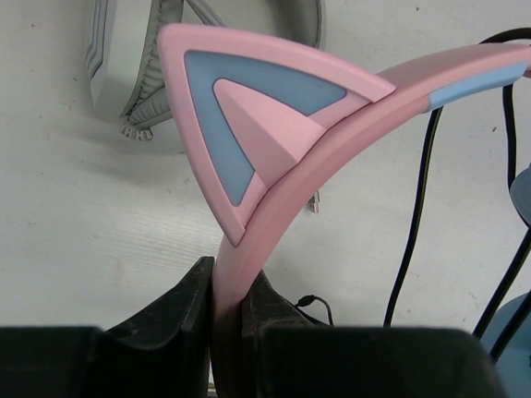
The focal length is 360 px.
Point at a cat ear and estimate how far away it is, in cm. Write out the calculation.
Location: (241, 130)
Endpoints: (174, 25), (303, 156)
Apparent size = √((303 - 174)² + (156 - 25)²) = 184 px
Actual size ≈ 3.9 cm
Depth = focal length × actual size / apparent size = 360 × 3.9 / 184 = 7.6 cm
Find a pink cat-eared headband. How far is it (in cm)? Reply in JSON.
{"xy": [259, 222], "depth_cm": 9.2}
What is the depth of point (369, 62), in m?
0.37
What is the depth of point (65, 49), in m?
0.29
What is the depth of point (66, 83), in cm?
30.0
